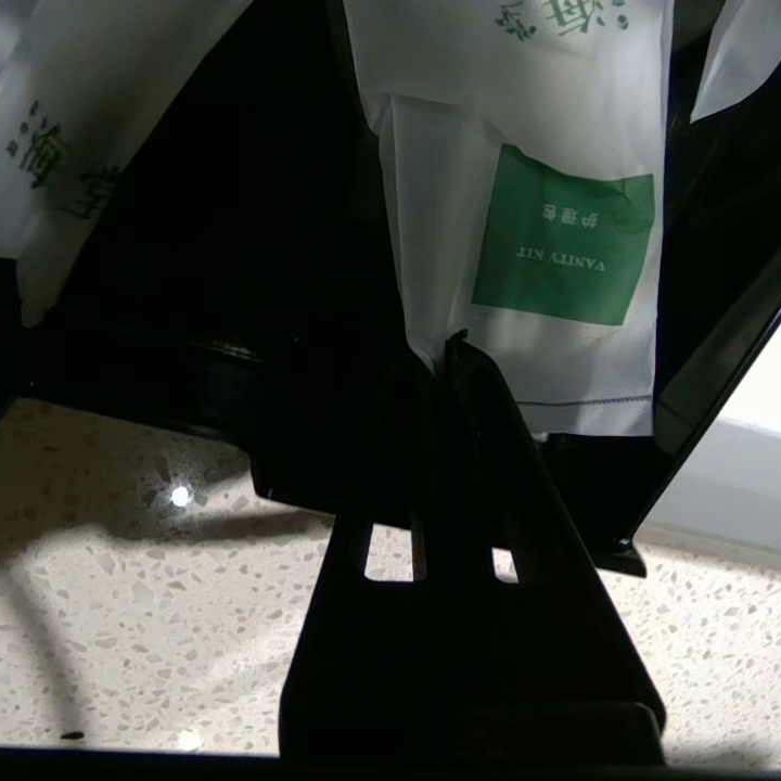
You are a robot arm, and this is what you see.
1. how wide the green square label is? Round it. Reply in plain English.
The green square label has a width of 3 centimetres.
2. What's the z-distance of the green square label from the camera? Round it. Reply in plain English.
The distance between the lens and the green square label is 13 centimetres.
